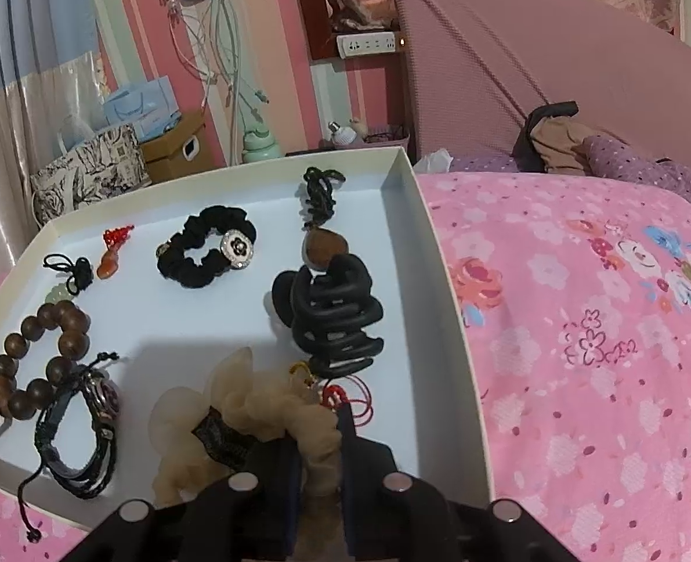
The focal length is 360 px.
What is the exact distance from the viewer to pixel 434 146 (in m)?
0.834

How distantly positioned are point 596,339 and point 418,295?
0.096 m

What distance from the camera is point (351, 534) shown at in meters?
0.062

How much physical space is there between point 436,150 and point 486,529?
0.893 metres

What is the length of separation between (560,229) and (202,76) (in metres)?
0.937

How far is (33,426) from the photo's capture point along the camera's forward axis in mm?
139

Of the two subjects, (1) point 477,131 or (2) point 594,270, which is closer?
(2) point 594,270

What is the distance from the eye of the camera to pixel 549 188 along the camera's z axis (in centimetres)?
24.6

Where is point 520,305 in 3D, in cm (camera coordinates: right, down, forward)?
(8.8, 1.0, 16.5)

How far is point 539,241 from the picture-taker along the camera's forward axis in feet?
0.637

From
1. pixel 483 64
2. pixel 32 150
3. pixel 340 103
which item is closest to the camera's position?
pixel 32 150

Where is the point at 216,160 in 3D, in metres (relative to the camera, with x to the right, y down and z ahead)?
(-0.365, -0.358, 0.952)

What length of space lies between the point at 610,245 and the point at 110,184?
0.716 meters

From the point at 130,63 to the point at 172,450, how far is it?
1047 mm

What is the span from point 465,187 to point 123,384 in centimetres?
25.7

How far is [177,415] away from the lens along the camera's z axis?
0.386 ft

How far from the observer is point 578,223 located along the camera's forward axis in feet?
0.672

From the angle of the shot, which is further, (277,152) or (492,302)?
(277,152)

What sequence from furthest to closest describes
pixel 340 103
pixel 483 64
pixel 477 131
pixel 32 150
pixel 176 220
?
1. pixel 340 103
2. pixel 477 131
3. pixel 483 64
4. pixel 32 150
5. pixel 176 220

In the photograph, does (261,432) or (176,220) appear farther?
(176,220)

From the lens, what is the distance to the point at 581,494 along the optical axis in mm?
97

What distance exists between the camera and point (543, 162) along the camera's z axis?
745 mm

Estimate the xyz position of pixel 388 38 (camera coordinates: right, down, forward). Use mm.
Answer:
(119, -612, 745)
